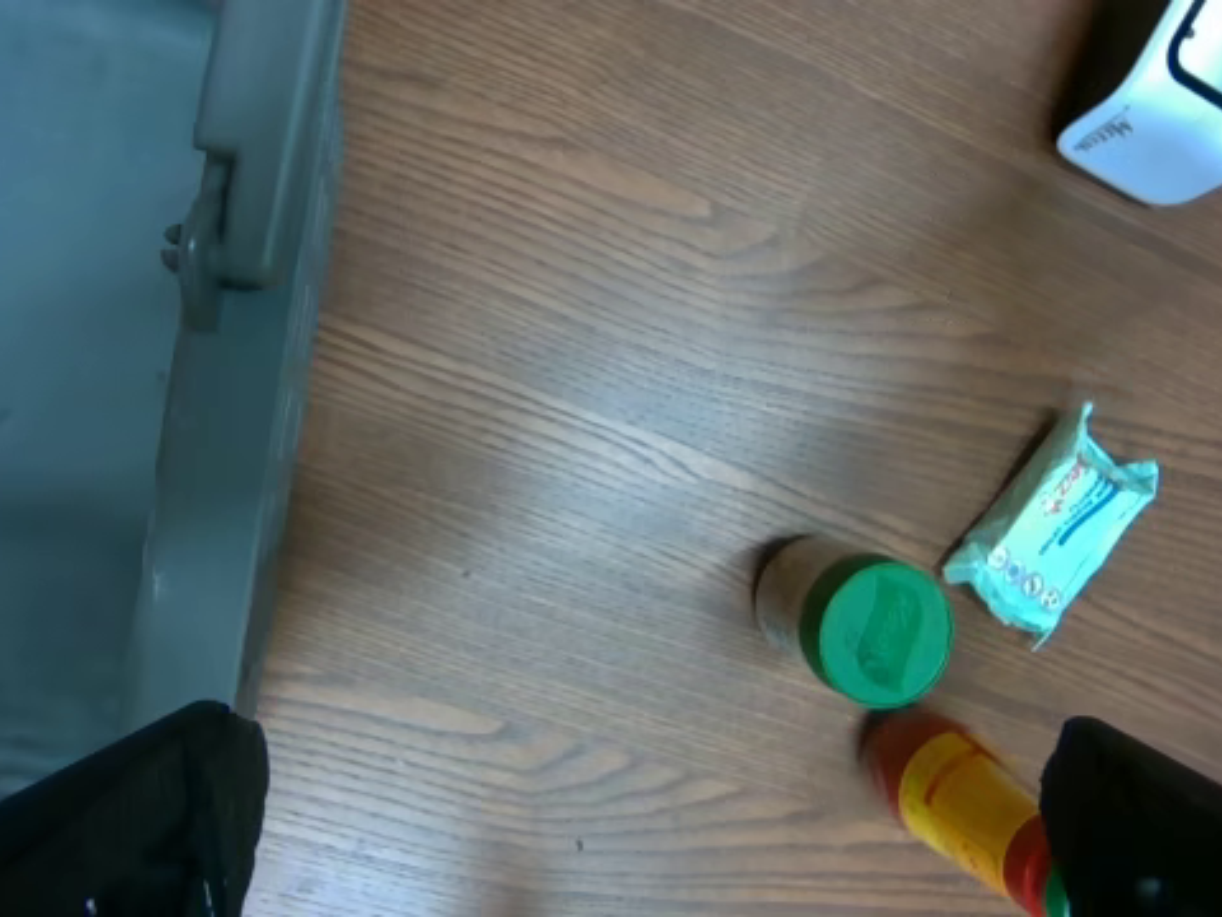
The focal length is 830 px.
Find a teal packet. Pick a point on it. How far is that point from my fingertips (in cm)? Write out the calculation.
Where the fingertips would meet: pixel (639, 753), depth ≈ 9.5 cm
Teal packet: pixel (1037, 546), depth ≈ 44.2 cm
Ahead = object depth − fingertip depth = 44.2 − 9.5 = 34.7 cm
Right of the fingertips ≈ 21.0 cm
Down from the fingertips ≈ 1.2 cm
Distance = √(ahead² + right² + down²) = √(34.7² + 21.0² + 1.2²) = 40.6 cm
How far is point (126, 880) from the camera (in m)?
0.078
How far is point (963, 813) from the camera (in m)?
0.384
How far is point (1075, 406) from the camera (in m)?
0.478
